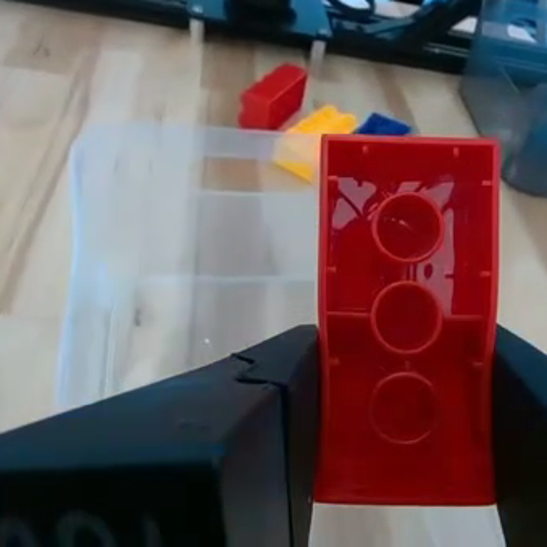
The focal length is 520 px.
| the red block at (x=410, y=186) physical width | 3.1 cm |
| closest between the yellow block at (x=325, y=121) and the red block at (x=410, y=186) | The red block |
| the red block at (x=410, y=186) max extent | 6.5 cm |
